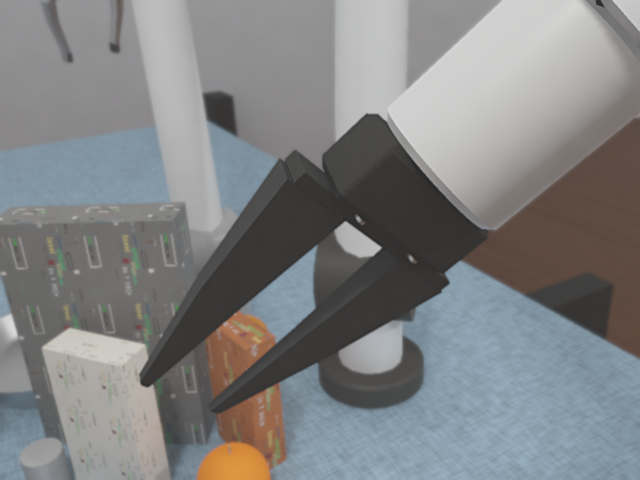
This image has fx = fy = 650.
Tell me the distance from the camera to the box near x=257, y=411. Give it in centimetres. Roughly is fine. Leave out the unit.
68

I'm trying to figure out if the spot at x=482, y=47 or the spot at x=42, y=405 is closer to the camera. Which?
spot at x=482, y=47

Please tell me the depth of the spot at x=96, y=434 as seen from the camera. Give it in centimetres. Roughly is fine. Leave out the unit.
66

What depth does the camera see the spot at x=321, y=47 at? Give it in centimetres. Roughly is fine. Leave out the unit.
389

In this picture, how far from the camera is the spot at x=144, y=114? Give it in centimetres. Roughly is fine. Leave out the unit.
364

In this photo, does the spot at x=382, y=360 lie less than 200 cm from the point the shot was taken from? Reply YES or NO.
YES.

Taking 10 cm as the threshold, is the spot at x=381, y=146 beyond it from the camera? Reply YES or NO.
YES.

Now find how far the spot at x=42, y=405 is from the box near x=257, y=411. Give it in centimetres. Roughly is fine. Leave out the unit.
26

